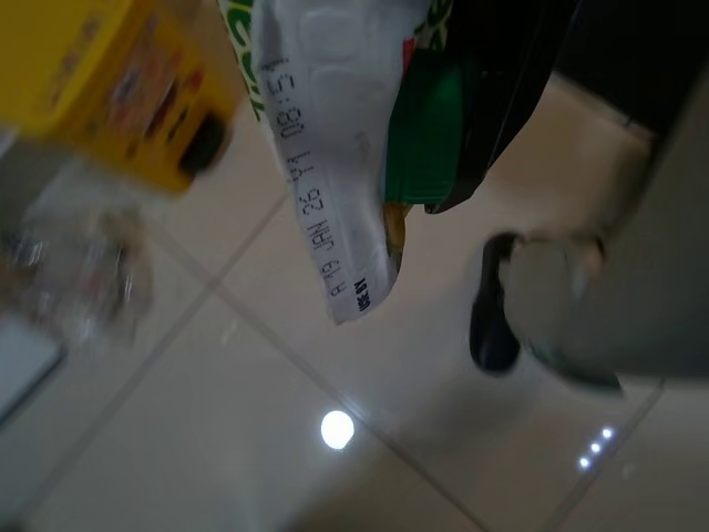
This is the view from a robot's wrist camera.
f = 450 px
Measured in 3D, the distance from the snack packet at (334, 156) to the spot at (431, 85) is 0.020 metres.
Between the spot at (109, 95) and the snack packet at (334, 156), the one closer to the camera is the snack packet at (334, 156).
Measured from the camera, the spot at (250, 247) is 0.646 metres away.
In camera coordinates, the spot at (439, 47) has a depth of 0.067 metres.
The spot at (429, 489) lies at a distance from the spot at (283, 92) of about 0.631 metres.
